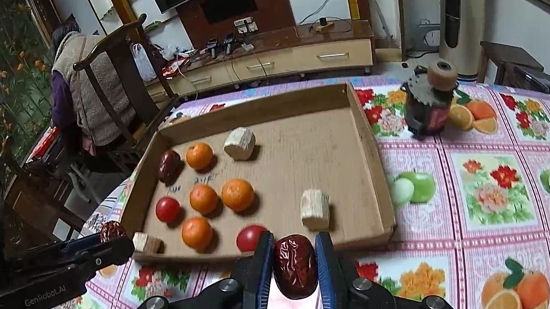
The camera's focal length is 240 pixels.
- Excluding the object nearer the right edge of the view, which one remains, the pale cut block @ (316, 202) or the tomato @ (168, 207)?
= the tomato
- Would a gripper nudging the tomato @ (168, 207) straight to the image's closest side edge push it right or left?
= left
